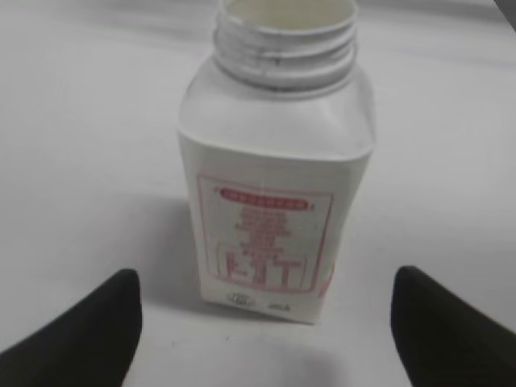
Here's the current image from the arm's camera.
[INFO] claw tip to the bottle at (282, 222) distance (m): 0.024
